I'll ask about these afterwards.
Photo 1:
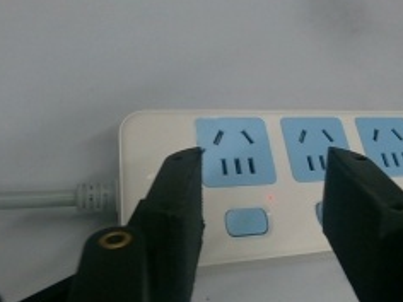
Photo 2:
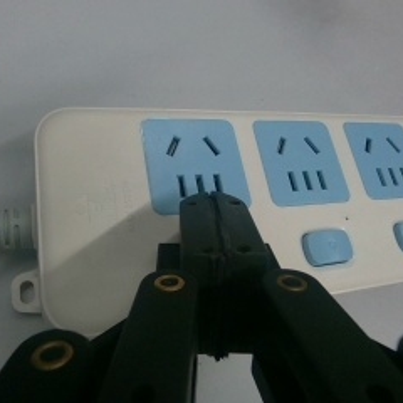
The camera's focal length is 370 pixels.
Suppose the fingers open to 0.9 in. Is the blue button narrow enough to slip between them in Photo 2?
Yes
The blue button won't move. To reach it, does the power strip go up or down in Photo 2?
Down
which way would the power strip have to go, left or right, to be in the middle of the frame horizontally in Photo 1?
Left
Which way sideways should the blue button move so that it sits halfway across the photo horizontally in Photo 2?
Left
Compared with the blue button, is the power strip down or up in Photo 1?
Up
